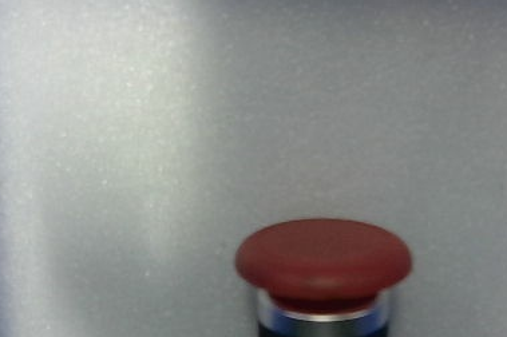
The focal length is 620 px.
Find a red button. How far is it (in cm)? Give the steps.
Pixel: (315, 265)
Endpoints: (236, 266), (411, 266)
Span in the image = 411 − 236 = 175 px
Actual span ≈ 3.9 cm
Distance from the camera = focal length × actual span ÷ span in the image = 620 × 3.9 ÷ 175 = 13.8 cm
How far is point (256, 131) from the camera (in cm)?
15.3
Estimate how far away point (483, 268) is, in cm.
16.0
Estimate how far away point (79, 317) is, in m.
0.160
